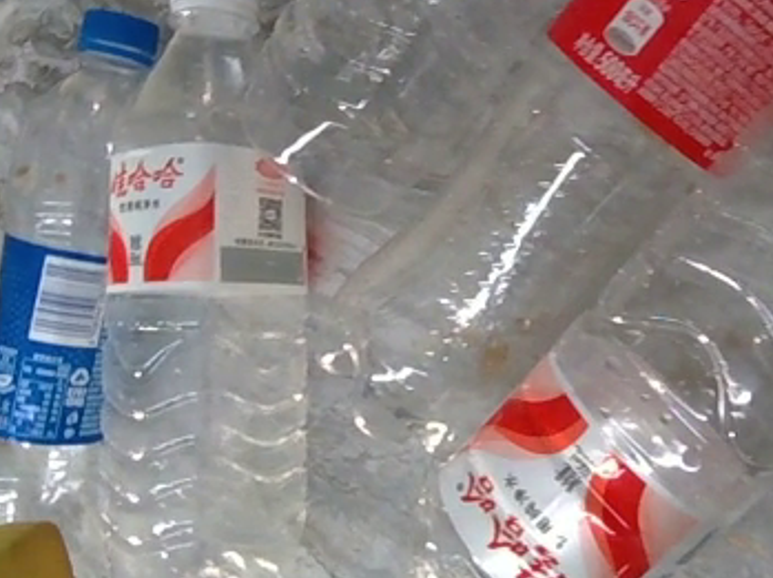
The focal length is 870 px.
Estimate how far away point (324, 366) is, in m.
0.32
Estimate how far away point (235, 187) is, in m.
0.30
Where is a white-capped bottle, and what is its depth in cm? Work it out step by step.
Pixel: (204, 366)
Endpoints: (109, 289), (306, 295)
Apparent span = sqrt((306 - 109)^2 + (295 - 289)^2) = 197 px
Actual span ≈ 6.7 cm
Depth = focal length * actual span / apparent span = 870 * 6.7 / 197 = 29.6 cm
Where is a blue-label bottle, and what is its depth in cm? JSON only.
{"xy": [36, 344], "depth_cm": 32.9}
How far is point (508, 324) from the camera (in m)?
0.24
